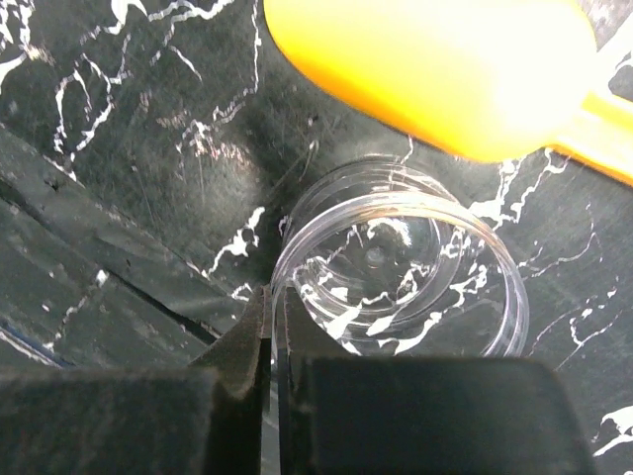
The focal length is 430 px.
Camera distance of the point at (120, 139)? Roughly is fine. 7 inches.
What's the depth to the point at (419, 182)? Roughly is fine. 7 inches.
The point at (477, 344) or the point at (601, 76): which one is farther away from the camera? The point at (477, 344).
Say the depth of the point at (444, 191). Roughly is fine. 7 inches.
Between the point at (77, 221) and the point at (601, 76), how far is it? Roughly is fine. 9 inches.
